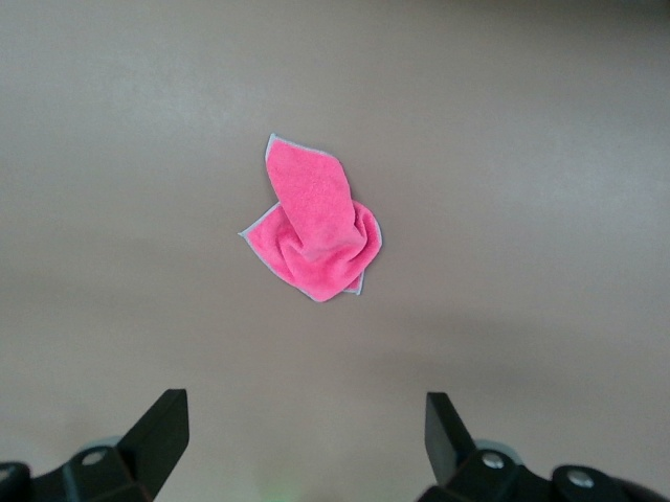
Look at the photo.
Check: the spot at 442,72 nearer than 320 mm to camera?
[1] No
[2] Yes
1
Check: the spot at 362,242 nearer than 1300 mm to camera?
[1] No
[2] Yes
2
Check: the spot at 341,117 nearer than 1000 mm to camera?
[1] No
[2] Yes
2
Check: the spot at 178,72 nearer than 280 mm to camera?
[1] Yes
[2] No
2
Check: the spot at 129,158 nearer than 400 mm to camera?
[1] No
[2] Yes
1
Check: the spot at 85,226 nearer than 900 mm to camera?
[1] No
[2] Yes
2
